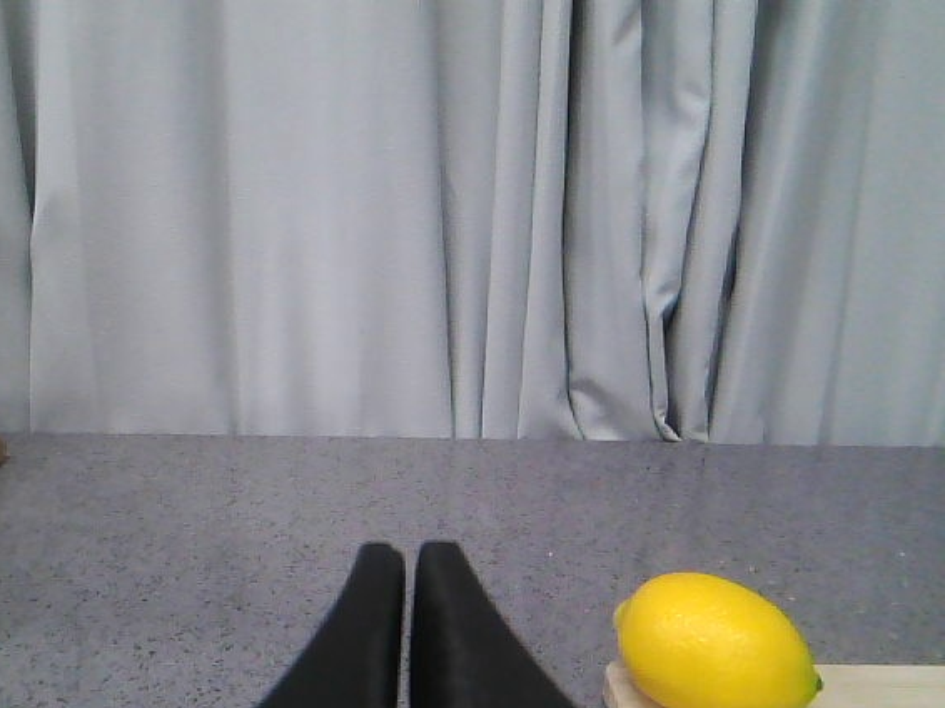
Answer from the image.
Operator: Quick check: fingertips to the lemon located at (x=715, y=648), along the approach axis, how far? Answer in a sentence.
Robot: In the gripper's forward direction, the gap from the tips to the lemon located at (x=715, y=648) measures 20.0 centimetres.
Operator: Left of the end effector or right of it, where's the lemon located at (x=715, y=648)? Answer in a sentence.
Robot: In the photo, the lemon located at (x=715, y=648) is found to the right of the gripper.
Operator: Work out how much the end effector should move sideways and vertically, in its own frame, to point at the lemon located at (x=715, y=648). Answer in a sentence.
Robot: The alignment correction needed for the lemon located at (x=715, y=648) in the gripper's frame is 13.7 centimetres to the right and 17.2 centimetres down.
